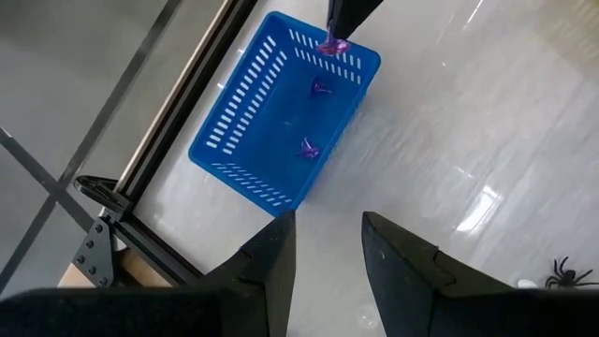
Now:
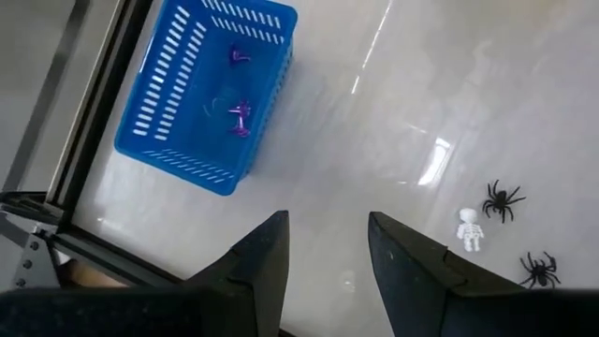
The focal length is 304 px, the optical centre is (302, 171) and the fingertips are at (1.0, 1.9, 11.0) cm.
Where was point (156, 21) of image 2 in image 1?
[247, 48]
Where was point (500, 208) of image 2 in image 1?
[566, 287]
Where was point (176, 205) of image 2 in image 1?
[230, 218]
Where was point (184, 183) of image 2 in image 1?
[241, 199]
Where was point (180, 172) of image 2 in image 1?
[239, 188]
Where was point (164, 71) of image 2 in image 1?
[243, 92]
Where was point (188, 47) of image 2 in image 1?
[268, 72]
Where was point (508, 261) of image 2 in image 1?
out of view
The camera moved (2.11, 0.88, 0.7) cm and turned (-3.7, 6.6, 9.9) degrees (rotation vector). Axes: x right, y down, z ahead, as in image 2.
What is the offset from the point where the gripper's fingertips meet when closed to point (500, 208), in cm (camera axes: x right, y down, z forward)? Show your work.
In image 1: (566, 287)
Lens distortion: small
Without the rotation = (566, 287) rotated by (3.7, -6.6, -9.9) degrees = (519, 217)
Disparity in x = 519 - 500 = 19 px
Pixels from centre = 519 - 302 = 217 px
Depth = (focal length * move right - pixels from centre * move ahead) / disparity = (304 * 2.11 - 217 * 0.7) / 19 = (641.44 - 151.9) / 19 = 489.54 / 19 = 25.8 cm
Right of the camera ~ 17.1 cm
Down from the camera ~ 3.2 cm
From the fingertips = (right, down, depth) - fingertips = (17.1, 3.2, 25.8) - (1.0, 1.9, 11.0) = (16.1, 1.3, 14.8) cm
Would closing now pinch that exact spot? no
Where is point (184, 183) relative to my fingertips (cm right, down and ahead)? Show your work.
In image 1: (241, 199)
Lens distortion: small
Without the rotation = (241, 199) rotated by (3.7, -6.6, -9.9) degrees = (208, 193)
Disparity in x = 208 - 184 = 24 px
Pixels from centre = 208 - 302 = -94 px
Depth = (focal length * move right - pixels from centre * move ahead) / disparity = (304 * 2.11 - (-94) * 0.7) / 24 = (641.44 - (-65.8)) / 24 = 707.24 / 24 = 29.5 cm
Right of the camera = (x - centre x) * depth / focal length = (184 - 302) * 29.5 / 304 = -11.5 cm
Down from the camera = (y - centre y) * depth / focal length = (183 - 171) * 29.5 / 304 = 1.2 cm
From the fingertips = (right, down, depth) - fingertips = (-11.5, 1.2, 29.5) - (1.0, 1.9, 11.0) = (-12.5, -0.7, 18.5) cm
Would closing now pinch that exact spot? no
